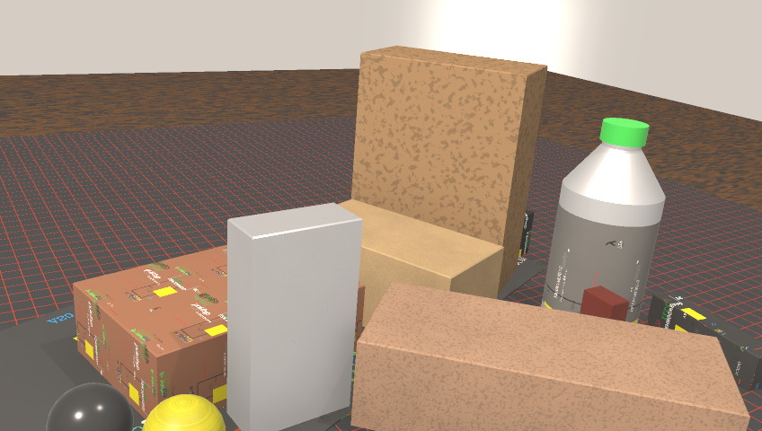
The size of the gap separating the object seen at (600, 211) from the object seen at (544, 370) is 6.5 cm.
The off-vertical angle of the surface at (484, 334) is 90°.
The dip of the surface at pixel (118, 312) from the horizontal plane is 0°.
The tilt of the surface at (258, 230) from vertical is 90°.
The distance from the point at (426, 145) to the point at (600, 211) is 14.2 cm.
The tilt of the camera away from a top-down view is 70°.
